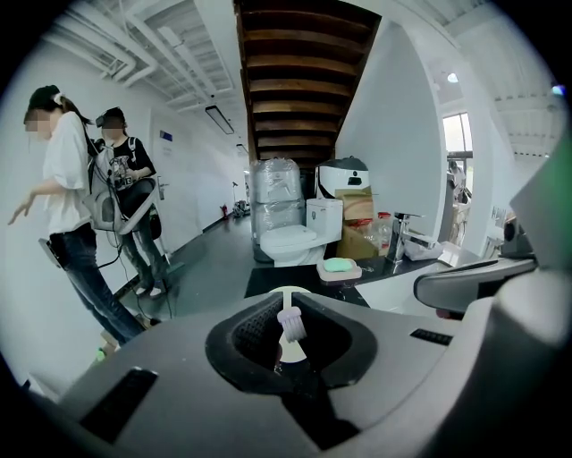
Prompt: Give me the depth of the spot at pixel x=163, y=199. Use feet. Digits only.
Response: 5.0

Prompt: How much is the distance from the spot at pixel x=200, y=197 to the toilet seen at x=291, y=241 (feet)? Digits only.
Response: 8.3

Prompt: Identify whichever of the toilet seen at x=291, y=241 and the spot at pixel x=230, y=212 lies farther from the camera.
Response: spot at pixel x=230, y=212

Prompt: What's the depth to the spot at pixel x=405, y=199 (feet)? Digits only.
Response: 3.1

